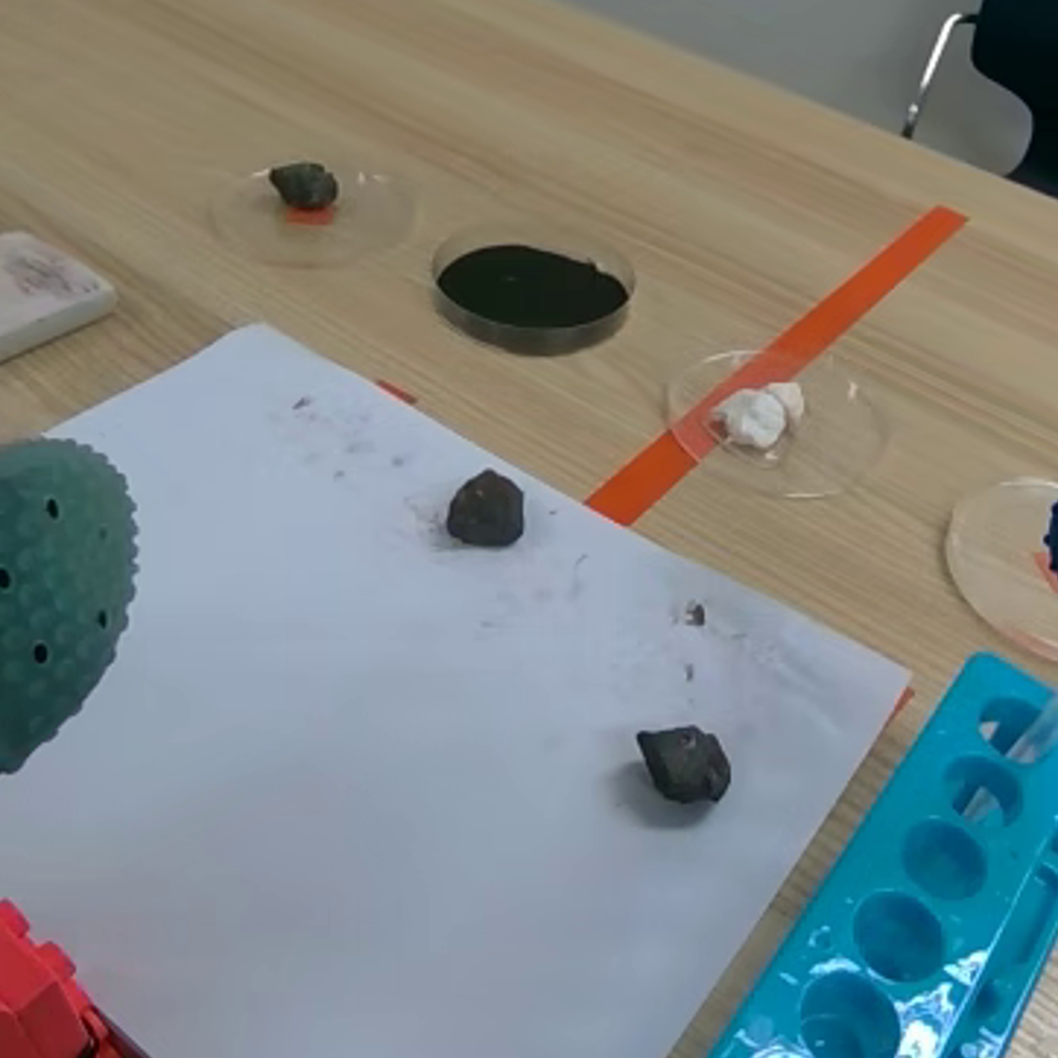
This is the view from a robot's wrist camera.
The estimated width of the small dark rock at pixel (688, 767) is 2.3 cm.
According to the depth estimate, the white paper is 30.9 cm from the camera.
